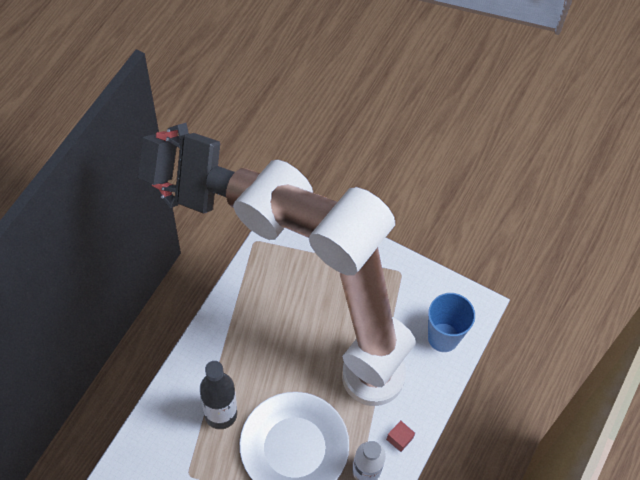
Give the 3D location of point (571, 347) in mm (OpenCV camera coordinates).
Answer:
(634, 271, 2721)

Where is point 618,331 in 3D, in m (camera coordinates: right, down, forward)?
(0.759, 0.233, 2.745)

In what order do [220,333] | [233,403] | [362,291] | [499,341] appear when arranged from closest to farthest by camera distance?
[362,291] < [233,403] < [220,333] < [499,341]

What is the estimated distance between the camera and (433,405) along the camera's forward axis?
1.980m

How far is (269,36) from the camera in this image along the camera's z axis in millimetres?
3134

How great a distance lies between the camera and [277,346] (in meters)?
2.022

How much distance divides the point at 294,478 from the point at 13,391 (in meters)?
0.675

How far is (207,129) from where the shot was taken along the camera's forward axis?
298.1cm

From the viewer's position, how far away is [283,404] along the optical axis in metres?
1.955

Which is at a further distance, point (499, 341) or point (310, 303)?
point (499, 341)

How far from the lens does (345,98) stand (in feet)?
9.987

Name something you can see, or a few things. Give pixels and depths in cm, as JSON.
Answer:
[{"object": "cup", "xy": [449, 320], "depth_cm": 203.6}, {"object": "cube", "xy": [400, 436], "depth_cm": 191.4}]

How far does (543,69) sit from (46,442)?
67.36 inches

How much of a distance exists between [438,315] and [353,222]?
526 millimetres

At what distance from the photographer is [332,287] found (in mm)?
2081

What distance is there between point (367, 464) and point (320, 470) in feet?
0.401

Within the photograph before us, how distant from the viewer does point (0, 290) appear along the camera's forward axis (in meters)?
1.954

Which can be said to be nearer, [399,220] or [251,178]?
[251,178]
